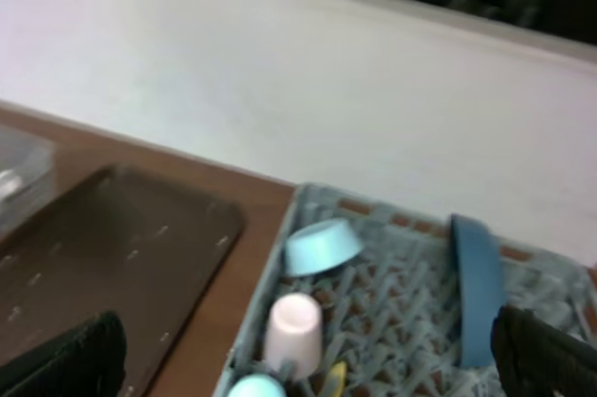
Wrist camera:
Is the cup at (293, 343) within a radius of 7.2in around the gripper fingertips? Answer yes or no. no
